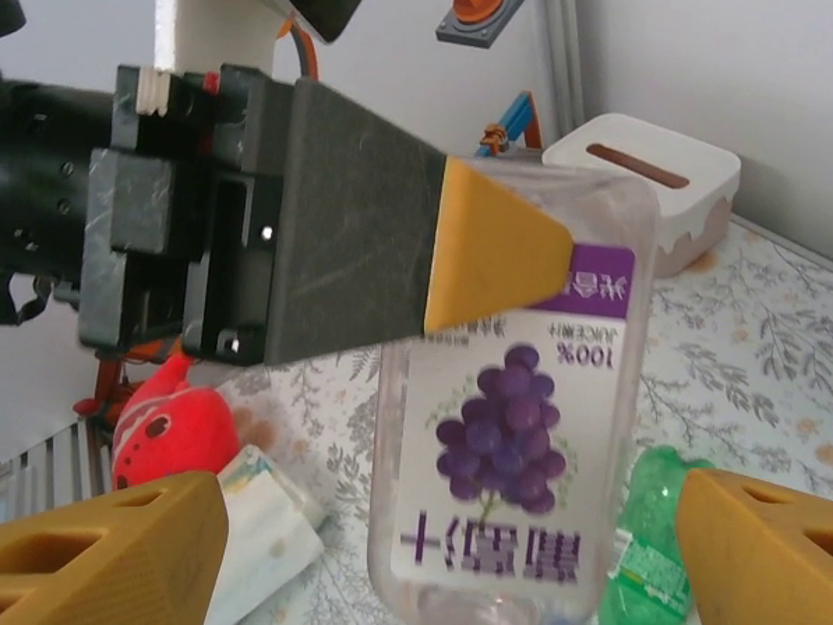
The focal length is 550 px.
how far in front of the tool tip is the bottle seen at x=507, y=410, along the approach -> 4.3 centimeters.
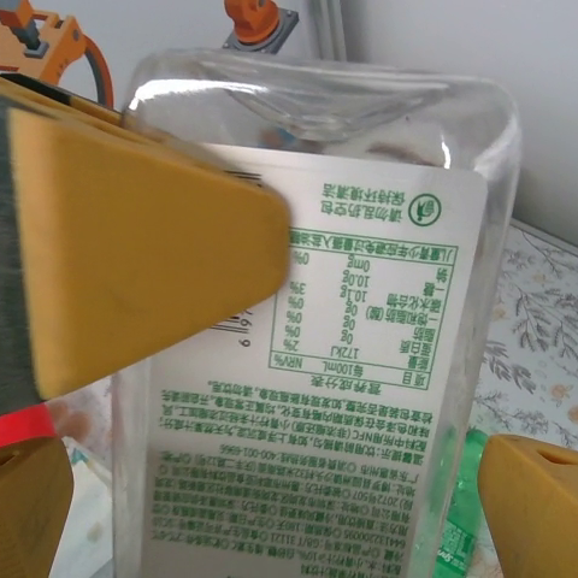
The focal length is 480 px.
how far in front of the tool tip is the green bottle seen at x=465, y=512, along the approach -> 16.4 centimeters.
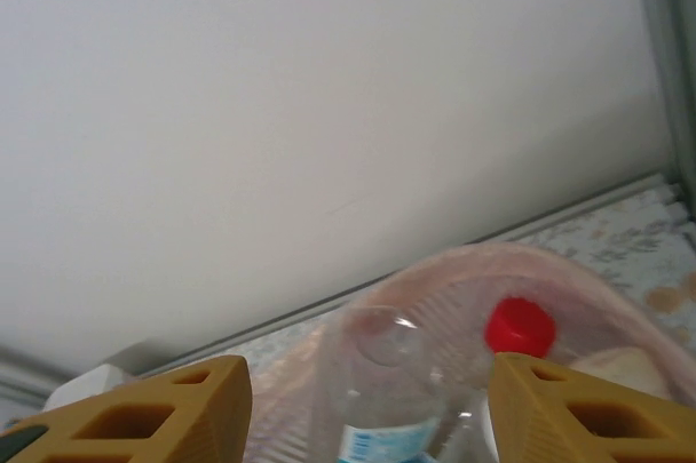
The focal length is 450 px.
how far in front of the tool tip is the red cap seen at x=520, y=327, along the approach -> 10.1 centimeters.
